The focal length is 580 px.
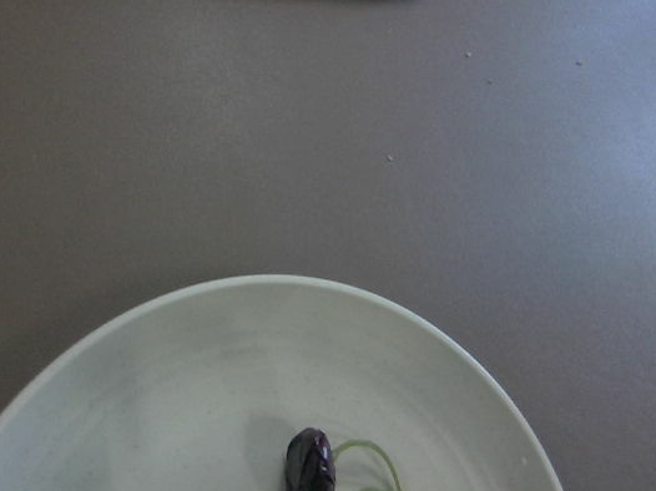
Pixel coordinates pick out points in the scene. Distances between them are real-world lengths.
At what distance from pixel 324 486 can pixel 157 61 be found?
0.584 feet

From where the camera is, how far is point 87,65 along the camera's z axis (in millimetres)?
228

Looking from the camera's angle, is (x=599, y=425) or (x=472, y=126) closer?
(x=599, y=425)

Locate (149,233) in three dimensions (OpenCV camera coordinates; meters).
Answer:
(-0.066, -0.004, 0.212)

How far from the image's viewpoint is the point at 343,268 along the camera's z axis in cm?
23.7

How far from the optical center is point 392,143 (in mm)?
271

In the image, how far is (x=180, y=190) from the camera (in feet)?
0.733

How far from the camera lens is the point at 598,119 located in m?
0.332

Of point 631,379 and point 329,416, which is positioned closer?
point 329,416

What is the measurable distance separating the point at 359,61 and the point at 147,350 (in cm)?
17.5

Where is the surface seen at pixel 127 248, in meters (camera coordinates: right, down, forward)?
(-0.073, 0.001, 0.208)

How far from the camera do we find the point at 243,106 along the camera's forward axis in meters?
0.248

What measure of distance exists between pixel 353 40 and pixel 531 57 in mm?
112

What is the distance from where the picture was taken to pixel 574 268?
28.3 centimetres

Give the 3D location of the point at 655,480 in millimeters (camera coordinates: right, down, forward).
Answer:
(139, 100, 255)

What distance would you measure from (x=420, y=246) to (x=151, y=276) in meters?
0.115

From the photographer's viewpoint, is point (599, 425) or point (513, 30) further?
point (513, 30)

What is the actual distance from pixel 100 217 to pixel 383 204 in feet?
0.387

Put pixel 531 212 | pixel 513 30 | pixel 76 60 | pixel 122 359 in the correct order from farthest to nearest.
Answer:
pixel 513 30, pixel 531 212, pixel 76 60, pixel 122 359

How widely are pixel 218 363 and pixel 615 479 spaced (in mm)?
174

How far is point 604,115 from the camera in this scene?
335mm

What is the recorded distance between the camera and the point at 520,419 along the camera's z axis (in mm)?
205

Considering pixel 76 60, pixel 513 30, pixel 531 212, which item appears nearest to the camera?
pixel 76 60
